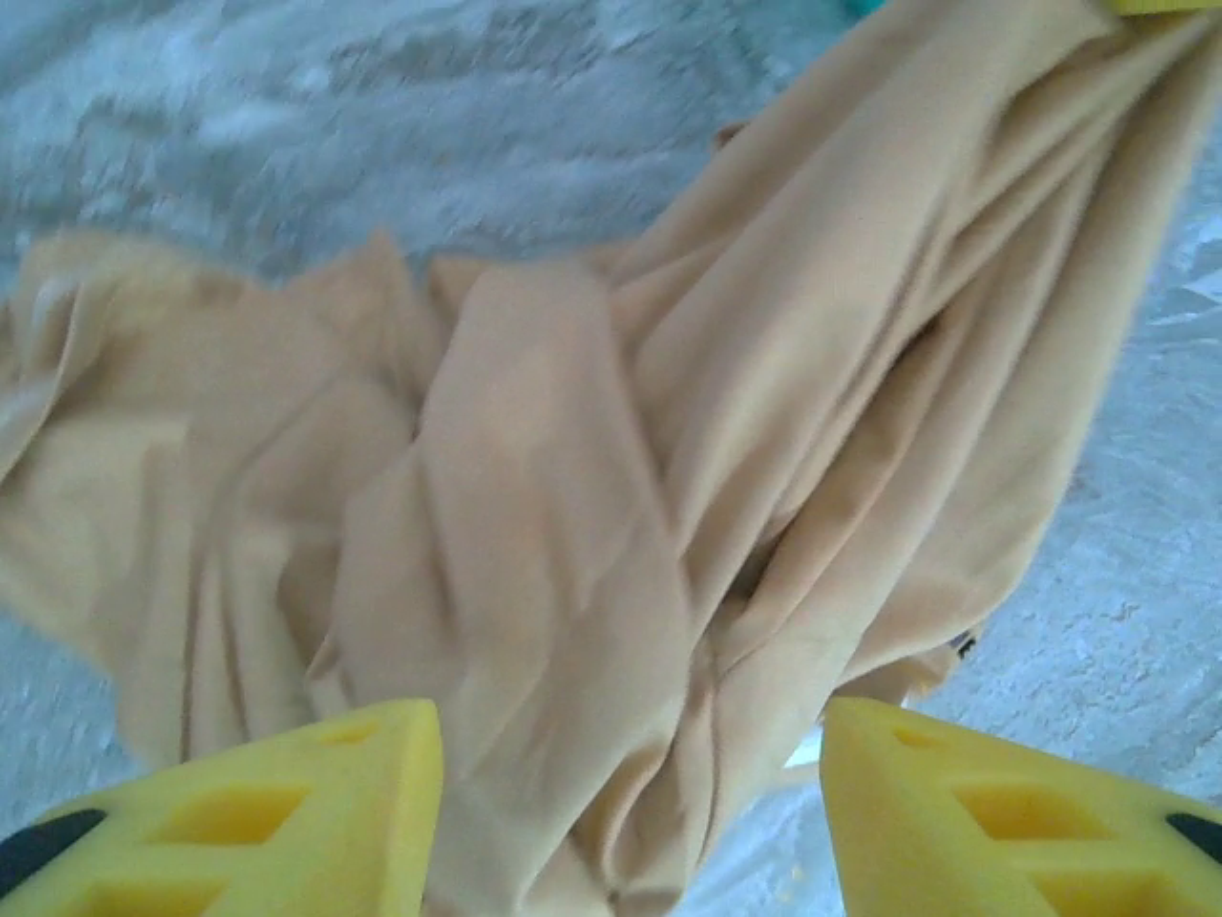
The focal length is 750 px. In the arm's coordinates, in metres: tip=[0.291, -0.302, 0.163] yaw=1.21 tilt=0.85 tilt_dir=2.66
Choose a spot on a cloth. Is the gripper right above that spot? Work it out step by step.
Cloth: pixel (617, 501)
Spot straight below the gripper: (588, 752)
Error right in the image ≈ 0.004 m
Error up in the image ≈ 0.050 m
Image right, in the arm's axes = (cos(yaw), sin(yaw)) = (cos(1.21), sin(1.21)) = (0.353, 0.936)
Image up, in the arm's axes = (-sin(yaw), cos(yaw)) = (-0.936, 0.353)
Move = error right * image right + error up * image up = 0.004 * (0.353, 0.936) + 0.050 * (-0.936, 0.353) = (-0.045, 0.021) m
New position = tip + move = (0.291, -0.302) + (-0.045, 0.021) = (0.246, -0.281) m
Length of the move = sqrt((-0.045)^2 + 0.021^2) = 0.050 m
Lined up (within 0.02 m)? 0.050 >= 0.02, so no
